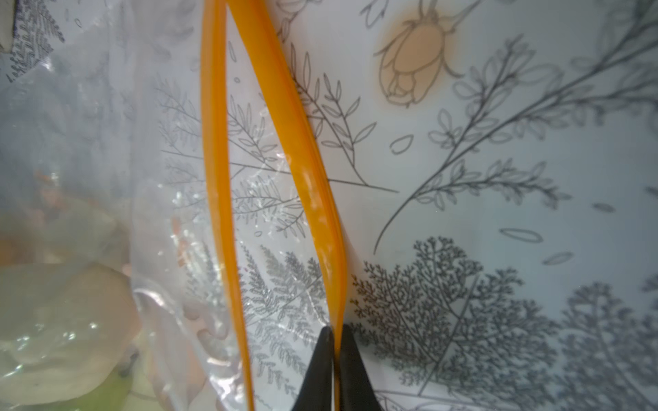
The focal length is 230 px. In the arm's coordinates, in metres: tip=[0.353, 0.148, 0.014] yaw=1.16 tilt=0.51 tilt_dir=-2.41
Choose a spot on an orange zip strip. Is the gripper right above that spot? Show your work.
Orange zip strip: pixel (213, 35)
Spot straight below the gripper: (333, 338)
Gap right in the picture ≈ -0.054 m
Gap up in the picture ≈ 0.112 m
Picture right, in the arm's axes = (cos(yaw), sin(yaw)) = (cos(1.16), sin(1.16)) = (0.399, 0.917)
Picture up, in the arm's axes = (-sin(yaw), cos(yaw)) = (-0.917, 0.399)
Move = gap right * picture right + gap up * picture up = -0.054 * (0.399, 0.917) + 0.112 * (-0.917, 0.399) = (-0.124, -0.005) m
Target = tip + move = (0.353, 0.148) + (-0.124, -0.005) = (0.229, 0.143) m
Distance to move = sqrt((-0.124)^2 + (-0.005)^2) = 0.124 m
Lined up (within 0.02 m)? 0.124 >= 0.02, so no
